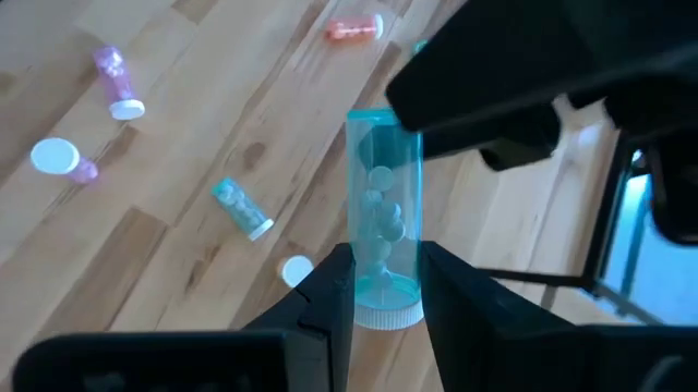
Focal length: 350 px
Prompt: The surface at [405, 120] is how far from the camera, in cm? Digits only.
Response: 9.7

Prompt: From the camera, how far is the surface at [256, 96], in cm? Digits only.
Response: 38.1

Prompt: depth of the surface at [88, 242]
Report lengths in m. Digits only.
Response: 0.305

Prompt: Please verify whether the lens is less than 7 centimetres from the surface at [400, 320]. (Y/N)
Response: N

